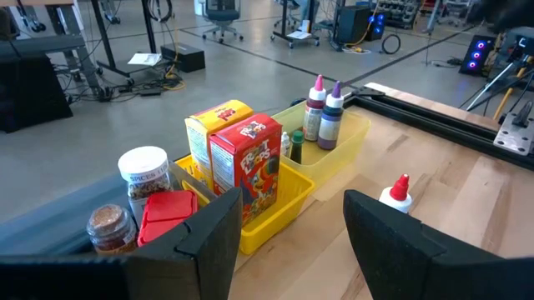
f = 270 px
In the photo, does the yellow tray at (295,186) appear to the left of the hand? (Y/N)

N.

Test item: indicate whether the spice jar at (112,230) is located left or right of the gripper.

Left.

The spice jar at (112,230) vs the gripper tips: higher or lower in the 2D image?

Lower.

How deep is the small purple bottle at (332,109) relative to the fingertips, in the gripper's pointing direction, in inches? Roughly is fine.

About 13 inches.

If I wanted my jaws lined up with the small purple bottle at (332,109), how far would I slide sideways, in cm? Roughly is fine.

9 centimetres to the right.

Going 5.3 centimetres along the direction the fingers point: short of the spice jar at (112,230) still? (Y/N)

Y.

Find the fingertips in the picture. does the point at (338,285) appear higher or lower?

Lower.

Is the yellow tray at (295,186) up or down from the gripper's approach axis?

Down.

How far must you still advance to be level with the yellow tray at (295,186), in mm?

About 209 millimetres.

